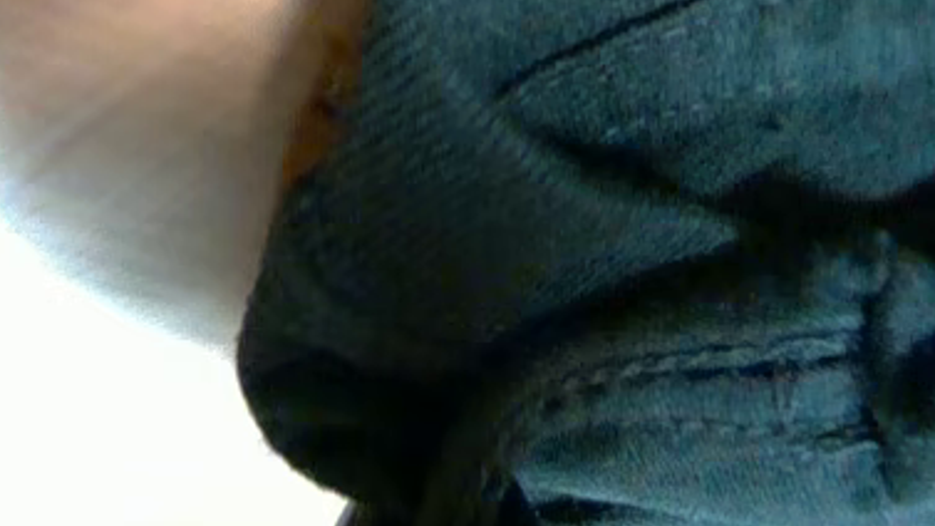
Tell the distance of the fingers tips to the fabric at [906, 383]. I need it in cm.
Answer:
Measured at the fingertips, my distance to the fabric at [906, 383] is 6.7 cm.
